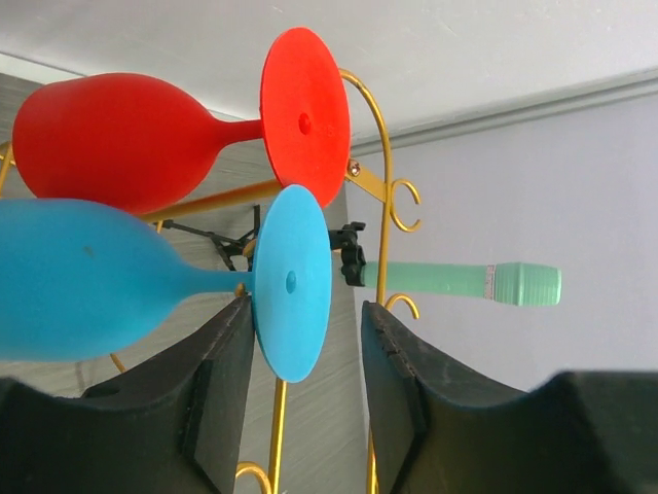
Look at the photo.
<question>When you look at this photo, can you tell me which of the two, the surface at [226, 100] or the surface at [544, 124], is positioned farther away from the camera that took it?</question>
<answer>The surface at [544, 124].</answer>
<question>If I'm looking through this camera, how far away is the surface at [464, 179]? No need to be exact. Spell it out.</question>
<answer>Eighty-four centimetres.</answer>
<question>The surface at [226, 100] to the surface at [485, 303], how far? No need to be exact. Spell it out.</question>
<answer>Fifty-seven centimetres.</answer>
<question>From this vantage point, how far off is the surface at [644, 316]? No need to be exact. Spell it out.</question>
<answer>Seventy-one centimetres.</answer>
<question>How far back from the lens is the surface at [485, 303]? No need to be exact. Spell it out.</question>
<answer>Eighty-two centimetres.</answer>
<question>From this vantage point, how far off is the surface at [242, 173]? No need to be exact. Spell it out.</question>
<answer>Sixty-five centimetres.</answer>
